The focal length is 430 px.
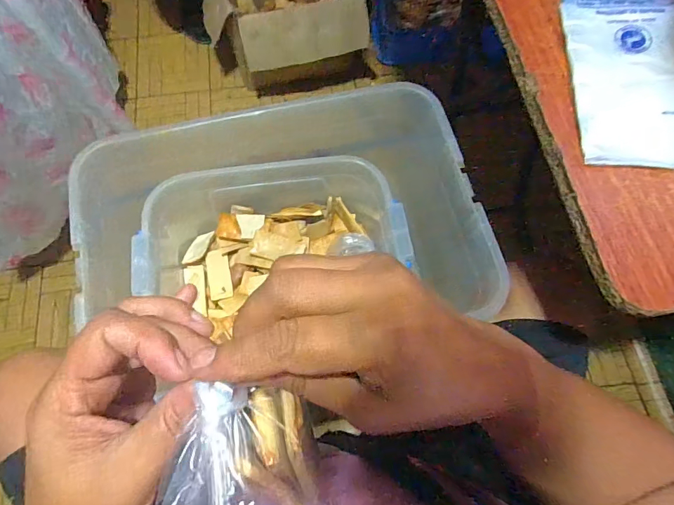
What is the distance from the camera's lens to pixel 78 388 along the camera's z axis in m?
0.178

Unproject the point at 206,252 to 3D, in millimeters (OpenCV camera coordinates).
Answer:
(-209, -2, 679)

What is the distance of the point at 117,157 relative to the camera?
538 mm

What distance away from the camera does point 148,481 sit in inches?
6.99

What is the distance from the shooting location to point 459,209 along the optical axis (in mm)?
565

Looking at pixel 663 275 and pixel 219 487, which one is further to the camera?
pixel 663 275

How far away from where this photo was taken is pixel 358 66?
3.899 feet

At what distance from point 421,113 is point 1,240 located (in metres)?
0.783

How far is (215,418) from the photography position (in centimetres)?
17.5

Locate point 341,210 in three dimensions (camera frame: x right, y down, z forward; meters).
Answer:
(0.006, -0.070, 0.694)

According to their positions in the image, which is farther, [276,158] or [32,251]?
[32,251]

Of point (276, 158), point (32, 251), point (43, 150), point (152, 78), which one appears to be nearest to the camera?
point (276, 158)

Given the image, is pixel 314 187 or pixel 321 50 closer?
pixel 314 187

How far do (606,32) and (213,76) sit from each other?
1038mm

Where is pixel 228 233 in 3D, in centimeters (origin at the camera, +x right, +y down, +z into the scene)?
(-16.8, -3.0, 65.4)

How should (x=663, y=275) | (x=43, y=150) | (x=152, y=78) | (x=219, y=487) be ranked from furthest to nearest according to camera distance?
(x=152, y=78) → (x=43, y=150) → (x=663, y=275) → (x=219, y=487)

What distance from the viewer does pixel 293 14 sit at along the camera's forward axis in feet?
3.002

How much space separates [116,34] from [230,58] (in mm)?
376

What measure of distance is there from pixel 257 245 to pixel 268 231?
1.10 inches

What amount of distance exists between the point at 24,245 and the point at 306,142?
62.7cm

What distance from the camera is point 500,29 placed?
0.383m

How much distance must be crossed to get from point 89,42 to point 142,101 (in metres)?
0.236

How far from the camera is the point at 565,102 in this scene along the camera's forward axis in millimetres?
349
